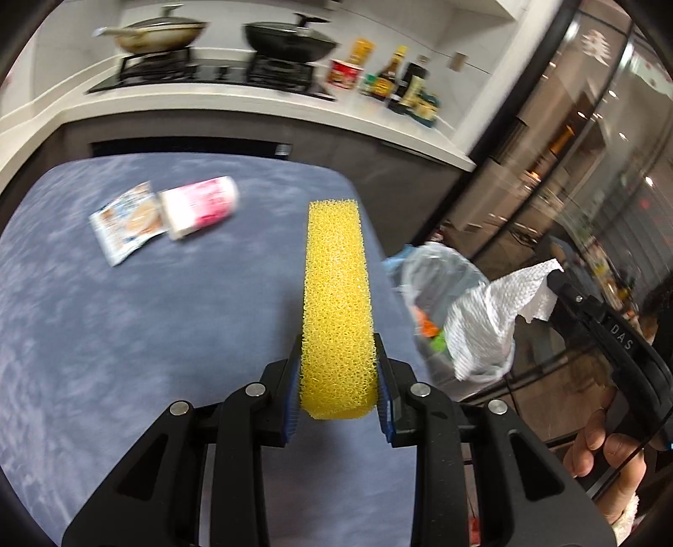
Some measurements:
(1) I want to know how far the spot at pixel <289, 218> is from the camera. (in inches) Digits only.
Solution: 14.0
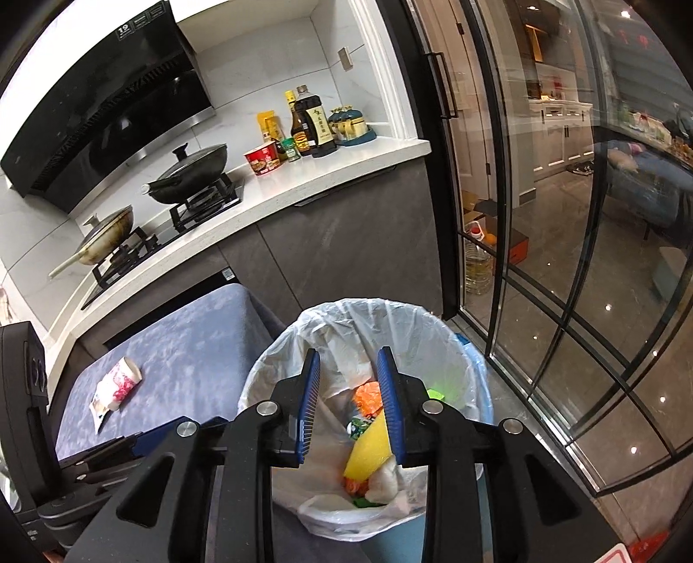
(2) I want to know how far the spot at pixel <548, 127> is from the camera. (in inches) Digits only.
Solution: 13.3
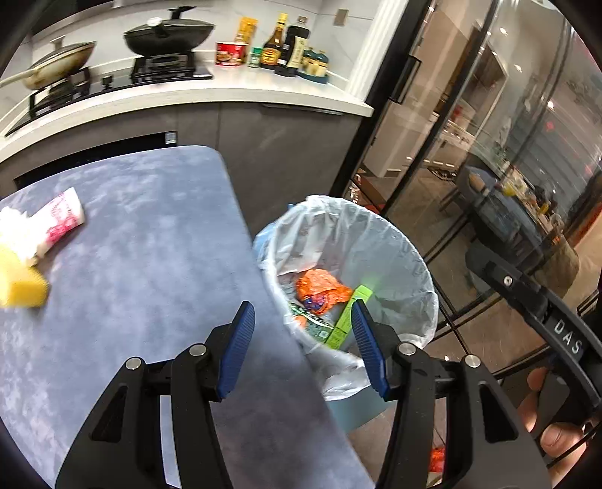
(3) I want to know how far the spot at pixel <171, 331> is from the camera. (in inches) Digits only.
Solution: 6.9
